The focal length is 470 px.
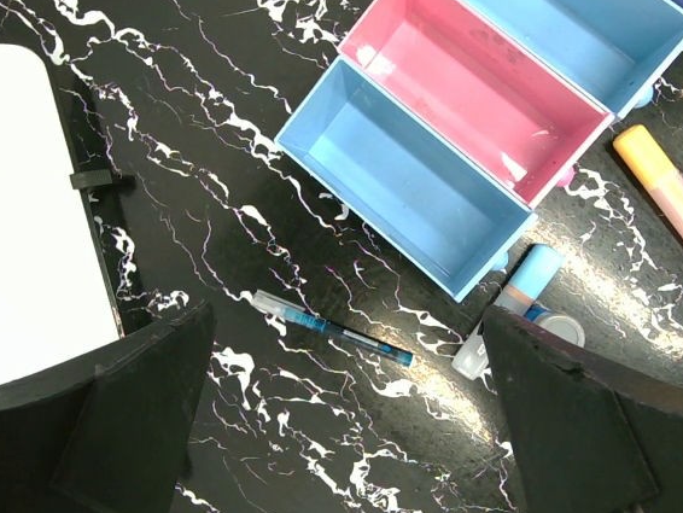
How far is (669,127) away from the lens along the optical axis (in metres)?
0.342

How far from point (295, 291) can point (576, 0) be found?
1.012 feet

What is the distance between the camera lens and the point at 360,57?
34.8 cm

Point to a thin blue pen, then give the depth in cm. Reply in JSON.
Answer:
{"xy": [336, 330], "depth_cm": 38.9}

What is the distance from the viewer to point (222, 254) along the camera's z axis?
411mm

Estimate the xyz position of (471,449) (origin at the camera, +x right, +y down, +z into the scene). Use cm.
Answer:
(10.5, 15.7, 37.9)

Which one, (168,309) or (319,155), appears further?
(168,309)

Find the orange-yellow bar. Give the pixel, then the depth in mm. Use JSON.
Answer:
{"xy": [673, 196], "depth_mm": 329}

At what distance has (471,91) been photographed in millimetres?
362

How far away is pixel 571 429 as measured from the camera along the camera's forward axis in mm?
90

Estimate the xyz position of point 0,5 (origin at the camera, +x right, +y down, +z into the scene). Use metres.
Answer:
(-0.318, -0.234, 0.442)

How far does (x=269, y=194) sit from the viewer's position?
0.401m

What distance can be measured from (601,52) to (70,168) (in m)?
0.438

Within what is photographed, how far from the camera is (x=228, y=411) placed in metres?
0.416

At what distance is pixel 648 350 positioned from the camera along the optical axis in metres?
0.351

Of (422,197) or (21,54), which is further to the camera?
(21,54)

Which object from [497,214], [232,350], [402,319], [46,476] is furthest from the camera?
[232,350]

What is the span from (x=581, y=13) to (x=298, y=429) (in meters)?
0.398

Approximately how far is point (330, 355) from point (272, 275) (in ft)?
0.273
